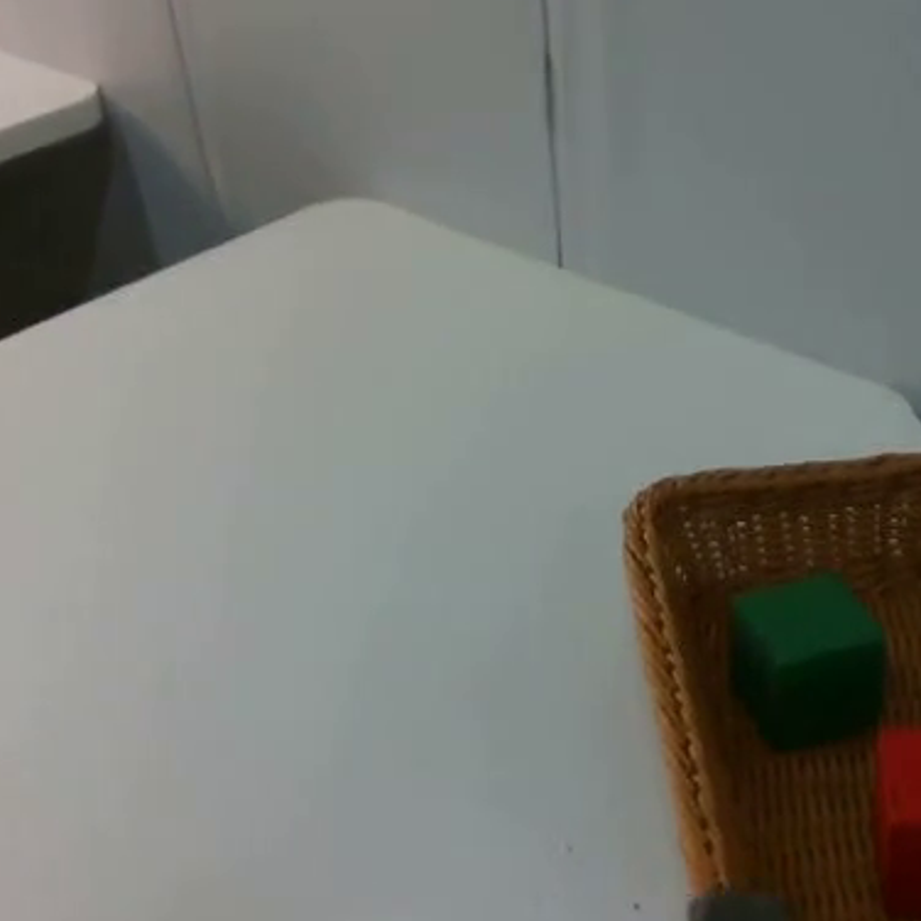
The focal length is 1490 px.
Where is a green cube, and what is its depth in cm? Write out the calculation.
Pixel: (807, 660)
Edges: (789, 581), (827, 741)
Size in pixels = √((827 − 789)² + (741 − 581)²) = 164 px
Actual size ≈ 6.8 cm
Distance from the camera = focal length × actual size / size in pixels = 1490 × 6.8 / 164 = 61.8 cm
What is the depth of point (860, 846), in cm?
58.1
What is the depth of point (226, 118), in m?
1.170
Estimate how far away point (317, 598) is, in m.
0.728
